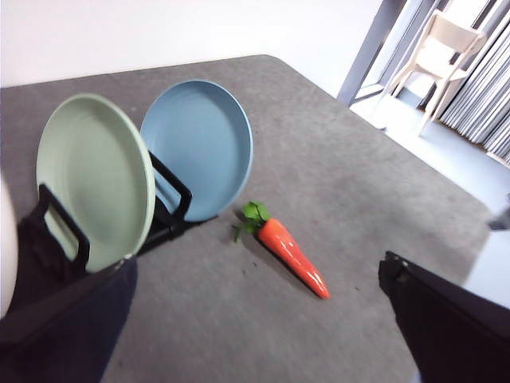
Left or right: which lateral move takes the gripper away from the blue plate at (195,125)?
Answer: right
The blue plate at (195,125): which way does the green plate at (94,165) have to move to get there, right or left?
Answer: right
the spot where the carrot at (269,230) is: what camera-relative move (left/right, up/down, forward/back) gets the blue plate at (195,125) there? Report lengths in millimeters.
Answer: 109 mm right, then 156 mm down, then 17 mm forward
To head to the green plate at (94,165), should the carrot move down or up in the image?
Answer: up
